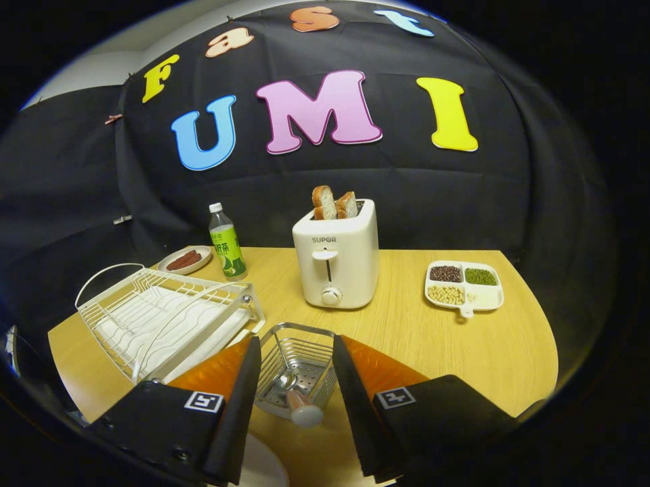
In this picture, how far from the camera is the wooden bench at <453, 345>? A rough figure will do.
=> around 24 cm
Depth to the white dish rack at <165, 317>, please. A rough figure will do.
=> around 36 cm
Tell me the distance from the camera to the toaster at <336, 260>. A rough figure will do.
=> around 32 cm
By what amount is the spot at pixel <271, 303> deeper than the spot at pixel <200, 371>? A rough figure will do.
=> around 33 cm
